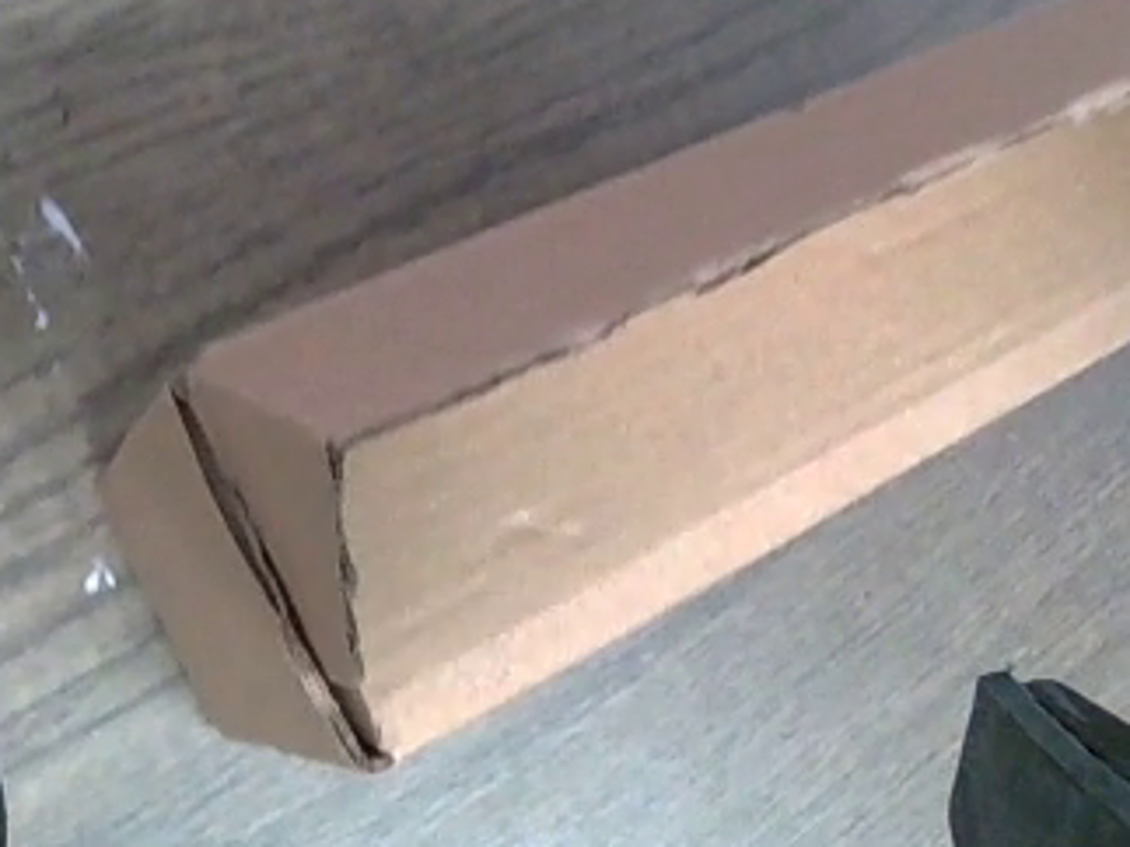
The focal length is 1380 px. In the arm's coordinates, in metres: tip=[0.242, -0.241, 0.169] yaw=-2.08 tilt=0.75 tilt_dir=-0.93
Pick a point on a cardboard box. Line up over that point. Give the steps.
Cardboard box: at (432, 484)
Going straight down, the gripper lands at: (161, 673)
Error right in the picture ≈ 0.017 m
Error up in the picture ≈ 0.025 m
Picture right, in the arm's axes = (cos(yaw), sin(yaw)) = (cos(-2.08), sin(-2.08)) = (-0.487, -0.873)
Picture up, in the arm's axes = (-sin(yaw), cos(yaw)) = (0.873, -0.487)
Move = error right × picture right + error up × picture up = 0.017 × (-0.487, -0.873) + 0.025 × (0.873, -0.487) = (0.014, -0.027) m
Target = tip + move = (0.242, -0.241) + (0.014, -0.027) = (0.256, -0.268) m
Length of the move = √(0.014² + (-0.027)²) = 0.030 m
Already lined up (within 0.02 m)? 0.030 ≥ 0.02, so no
